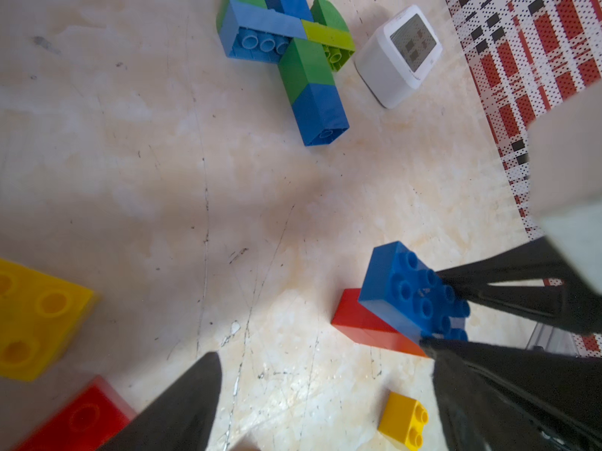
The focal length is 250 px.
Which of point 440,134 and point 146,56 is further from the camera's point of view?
point 440,134

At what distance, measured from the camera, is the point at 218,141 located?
19.3cm

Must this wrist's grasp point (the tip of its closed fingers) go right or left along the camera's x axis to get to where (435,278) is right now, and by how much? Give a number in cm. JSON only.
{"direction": "right", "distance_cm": 6.2}

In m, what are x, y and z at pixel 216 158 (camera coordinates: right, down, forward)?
(-0.060, -0.045, 0.190)

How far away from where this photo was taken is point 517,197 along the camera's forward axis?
0.531 metres

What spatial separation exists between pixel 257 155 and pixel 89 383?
0.521ft

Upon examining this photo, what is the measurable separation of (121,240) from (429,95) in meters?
0.436

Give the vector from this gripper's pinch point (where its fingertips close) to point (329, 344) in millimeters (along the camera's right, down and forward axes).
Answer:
(14, 40, 109)

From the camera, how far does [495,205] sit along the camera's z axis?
0.439 meters

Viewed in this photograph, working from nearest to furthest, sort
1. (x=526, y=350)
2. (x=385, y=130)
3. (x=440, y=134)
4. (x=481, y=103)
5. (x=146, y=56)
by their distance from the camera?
(x=526, y=350)
(x=146, y=56)
(x=385, y=130)
(x=440, y=134)
(x=481, y=103)

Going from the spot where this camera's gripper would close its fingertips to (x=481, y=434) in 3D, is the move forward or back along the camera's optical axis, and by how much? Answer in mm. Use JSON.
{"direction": "back", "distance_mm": 31}

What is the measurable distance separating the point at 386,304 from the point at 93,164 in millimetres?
174

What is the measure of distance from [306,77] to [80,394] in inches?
8.94

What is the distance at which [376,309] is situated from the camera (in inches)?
4.89

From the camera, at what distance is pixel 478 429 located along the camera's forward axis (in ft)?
0.214

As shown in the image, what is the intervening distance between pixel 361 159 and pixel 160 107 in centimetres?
18.4

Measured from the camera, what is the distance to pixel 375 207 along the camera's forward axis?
0.267 m

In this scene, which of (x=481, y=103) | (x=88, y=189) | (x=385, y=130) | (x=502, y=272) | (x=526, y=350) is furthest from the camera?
(x=481, y=103)

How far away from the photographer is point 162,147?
174mm

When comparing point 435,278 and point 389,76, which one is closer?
point 435,278

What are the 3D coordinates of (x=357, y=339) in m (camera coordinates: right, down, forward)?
(0.046, 0.086, 0.202)

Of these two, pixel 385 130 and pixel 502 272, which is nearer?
pixel 502 272

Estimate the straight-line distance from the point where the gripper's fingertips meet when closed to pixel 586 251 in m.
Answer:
0.082

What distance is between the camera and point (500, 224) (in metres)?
0.434

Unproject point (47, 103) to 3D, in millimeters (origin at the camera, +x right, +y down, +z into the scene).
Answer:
(-134, -61, 150)

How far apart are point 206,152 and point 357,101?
18.8cm

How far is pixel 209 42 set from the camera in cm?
20.7
